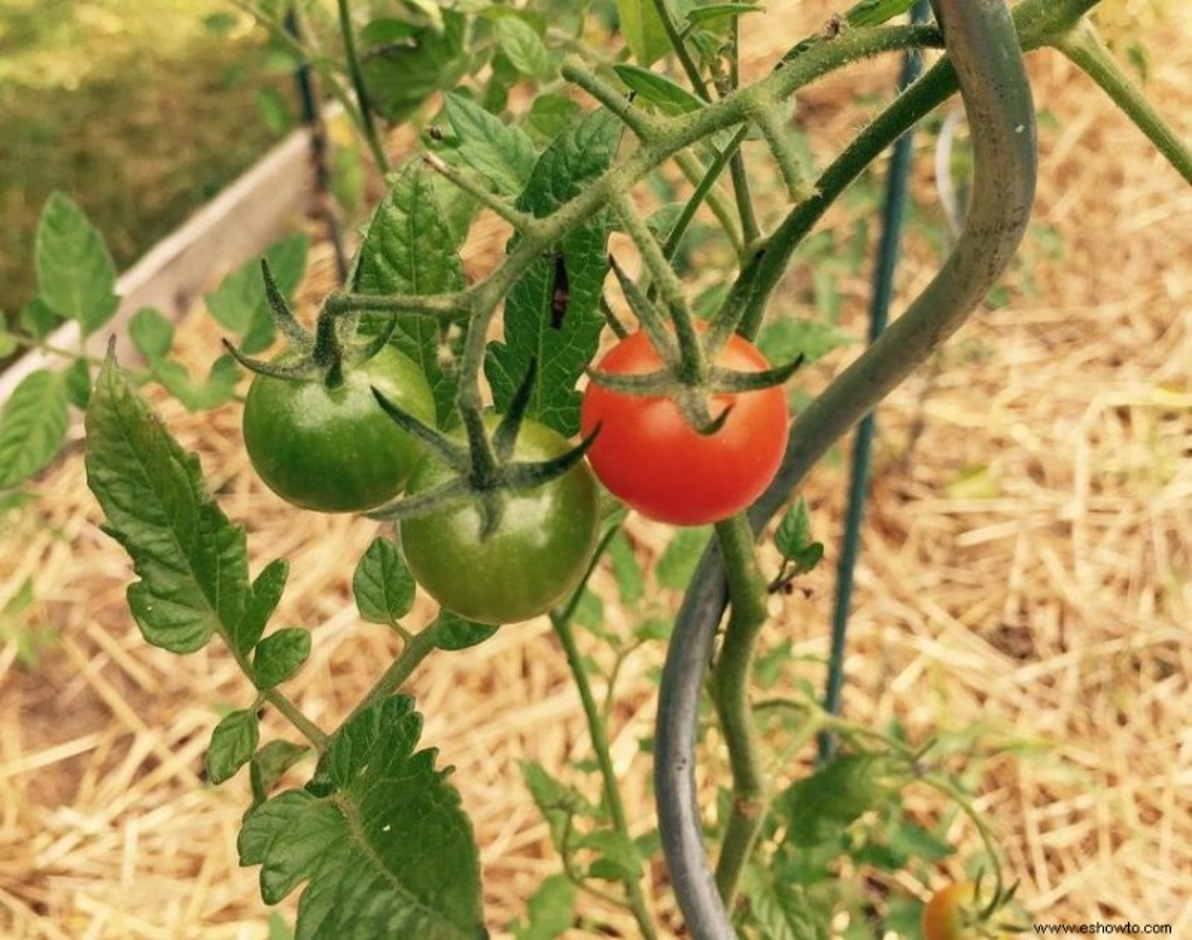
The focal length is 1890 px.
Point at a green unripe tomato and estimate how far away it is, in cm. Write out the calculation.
Pixel: (514, 545)
Edge pixels: (419, 583), (596, 492)
Span in the image = √((596 - 419)² + (583 - 492)²) = 199 px
Actual span ≈ 3.3 cm
Depth = focal length · actual span / span in the image = 1890 · 3.3 / 199 = 31.3 cm
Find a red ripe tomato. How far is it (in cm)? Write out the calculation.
Pixel: (675, 447)
Edge pixels: (580, 423), (781, 455)
Span in the image = √((781 - 580)² + (455 - 423)²) = 204 px
Actual span ≈ 3.3 cm
Depth = focal length · actual span / span in the image = 1890 · 3.3 / 204 = 30.6 cm
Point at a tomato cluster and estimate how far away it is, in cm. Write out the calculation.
Pixel: (535, 517)
Edge pixels: (258, 472), (777, 468)
Span in the image = √((777 - 258)² + (472 - 468)²) = 519 px
Actual span ≈ 8.6 cm
Depth = focal length · actual span / span in the image = 1890 · 8.6 / 519 = 31.3 cm
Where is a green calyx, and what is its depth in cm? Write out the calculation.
Pixel: (479, 461)
Edge pixels: (368, 514), (595, 437)
Span in the image = √((595 - 368)² + (514 - 437)²) = 240 px
Actual span ≈ 3.9 cm
Depth = focal length · actual span / span in the image = 1890 · 3.9 / 240 = 30.7 cm
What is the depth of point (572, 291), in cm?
34.0
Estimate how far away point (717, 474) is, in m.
0.31
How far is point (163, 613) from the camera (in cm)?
37.1
